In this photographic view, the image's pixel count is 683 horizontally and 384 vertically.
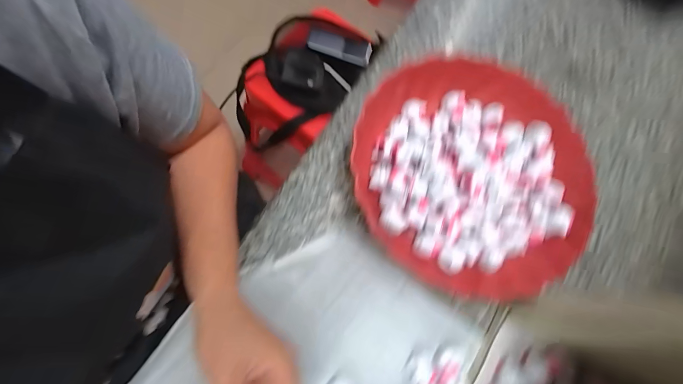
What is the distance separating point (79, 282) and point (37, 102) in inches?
4.05

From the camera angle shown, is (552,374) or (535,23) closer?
(552,374)

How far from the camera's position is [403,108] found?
13.26 inches

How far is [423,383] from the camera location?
10.59 inches

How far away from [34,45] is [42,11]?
1.7 cm

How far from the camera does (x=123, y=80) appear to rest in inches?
7.63

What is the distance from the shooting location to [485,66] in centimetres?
33.4

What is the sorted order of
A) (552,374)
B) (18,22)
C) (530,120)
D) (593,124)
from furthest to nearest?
(593,124) → (530,120) → (552,374) → (18,22)

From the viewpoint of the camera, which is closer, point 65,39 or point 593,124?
point 65,39

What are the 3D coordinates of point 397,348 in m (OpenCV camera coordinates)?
(0.051, 0.140, 0.278)

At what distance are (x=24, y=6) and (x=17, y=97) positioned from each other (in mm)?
40

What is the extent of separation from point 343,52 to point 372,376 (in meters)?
0.57

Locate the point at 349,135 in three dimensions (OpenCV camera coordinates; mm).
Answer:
(8, -63, 342)

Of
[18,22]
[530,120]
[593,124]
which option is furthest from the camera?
[593,124]

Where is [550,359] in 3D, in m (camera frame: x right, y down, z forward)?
(0.179, 0.144, 0.266)

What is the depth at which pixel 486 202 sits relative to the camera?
1.024 ft

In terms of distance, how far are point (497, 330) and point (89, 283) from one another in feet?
1.04

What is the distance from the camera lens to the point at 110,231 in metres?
0.19

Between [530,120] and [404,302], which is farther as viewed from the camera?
[530,120]

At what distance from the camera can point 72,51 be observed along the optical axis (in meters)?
0.16

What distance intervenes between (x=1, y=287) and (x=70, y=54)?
125 millimetres

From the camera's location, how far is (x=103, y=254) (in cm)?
19.2

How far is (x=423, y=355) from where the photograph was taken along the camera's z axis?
277 millimetres
